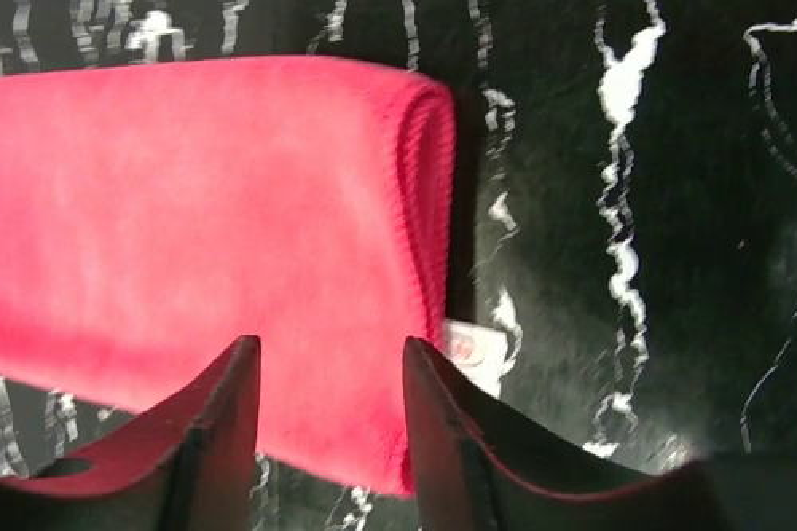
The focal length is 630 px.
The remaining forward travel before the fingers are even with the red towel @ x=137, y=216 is 11 centimetres.
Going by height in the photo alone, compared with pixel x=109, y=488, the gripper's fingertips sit higher.
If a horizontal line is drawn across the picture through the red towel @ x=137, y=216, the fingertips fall below it.
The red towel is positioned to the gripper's left.
